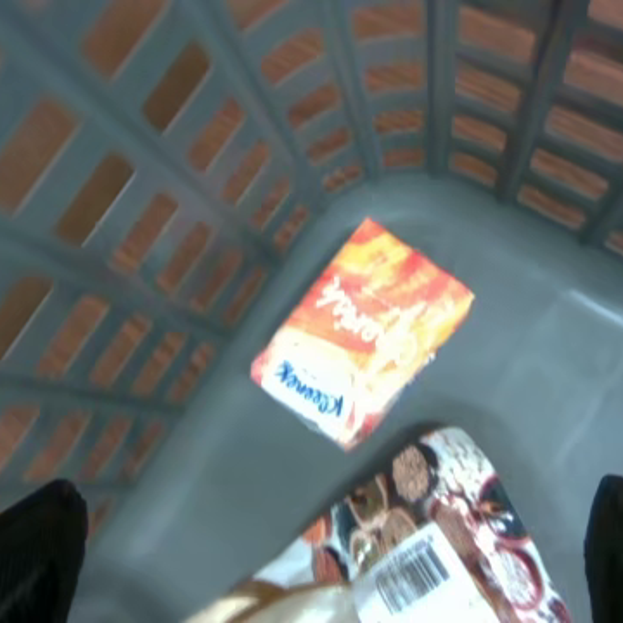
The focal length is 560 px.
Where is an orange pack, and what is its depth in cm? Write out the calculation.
Pixel: (383, 308)
Endpoints: (298, 414), (423, 257)
Span in the image = √((423 − 298)² + (414 − 257)²) = 201 px
Actual span ≈ 7.5 cm
Distance from the camera = focal length × actual span / span in the image = 560 × 7.5 / 201 = 20.9 cm
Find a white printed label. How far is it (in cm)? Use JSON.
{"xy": [417, 589], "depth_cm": 18.8}
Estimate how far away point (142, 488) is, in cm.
23.1
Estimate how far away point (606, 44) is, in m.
0.13
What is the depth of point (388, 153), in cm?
21.6
